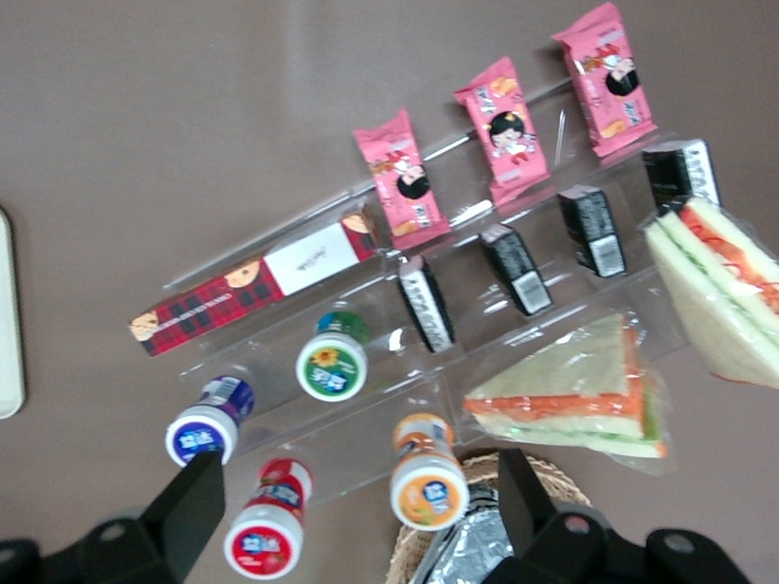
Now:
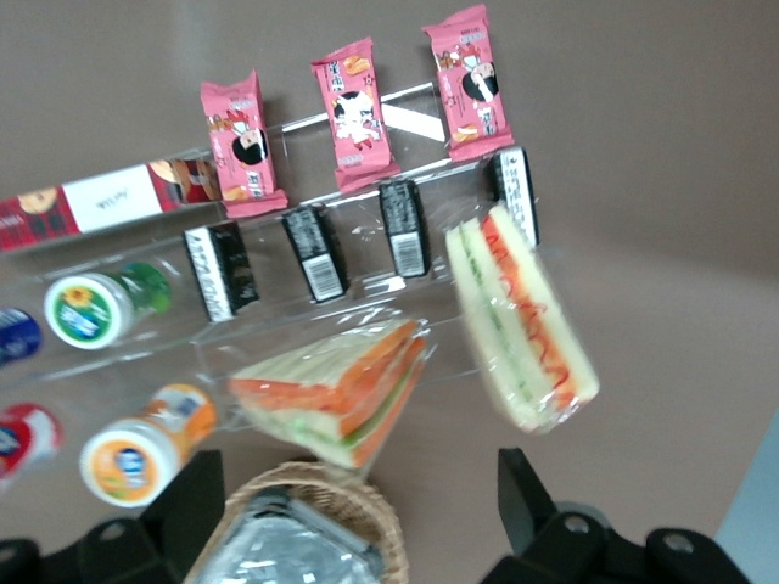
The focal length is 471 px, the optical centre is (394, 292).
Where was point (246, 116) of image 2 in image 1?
[406, 154]
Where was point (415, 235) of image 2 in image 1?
[613, 237]
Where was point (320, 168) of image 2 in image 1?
[459, 185]
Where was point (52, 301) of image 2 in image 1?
[302, 366]
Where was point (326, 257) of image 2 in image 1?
[533, 274]
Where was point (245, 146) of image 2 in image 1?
[408, 183]
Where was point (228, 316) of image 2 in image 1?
[448, 345]
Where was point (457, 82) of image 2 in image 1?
[600, 82]
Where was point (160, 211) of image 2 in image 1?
[356, 261]
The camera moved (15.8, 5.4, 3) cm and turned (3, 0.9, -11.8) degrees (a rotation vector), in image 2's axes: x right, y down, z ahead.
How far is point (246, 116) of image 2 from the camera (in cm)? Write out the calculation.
Match in image 1: (406, 154)
Lens distortion: small
With the camera's turn undone = (406, 154) rotated by (-3, -0.9, 11.8) degrees = (424, 185)
Disparity in x = 424 - 246 = 178 px
Pixels from centre = 424 - 394 = 30 px
Depth = (focal length · move right - pixels from centre · move ahead) / disparity = (471 · 15.8 - 30 · 3) / 178 = (7441.8 - 90) / 178 = 7351.8 / 178 = 41.3 cm
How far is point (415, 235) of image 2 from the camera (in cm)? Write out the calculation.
Match in image 1: (613, 237)
Lens distortion: small
With the camera's turn undone = (613, 237) rotated by (-3, -0.9, 11.8) degrees = (608, 307)
Disparity in x = 608 - 415 = 193 px
Pixels from centre = 608 - 394 = 214 px
Depth = (focal length · move right - pixels from centre · move ahead) / disparity = (471 · 15.8 - 214 · 3) / 193 = (7441.8 - 642) / 193 = 6799.8 / 193 = 35.2 cm
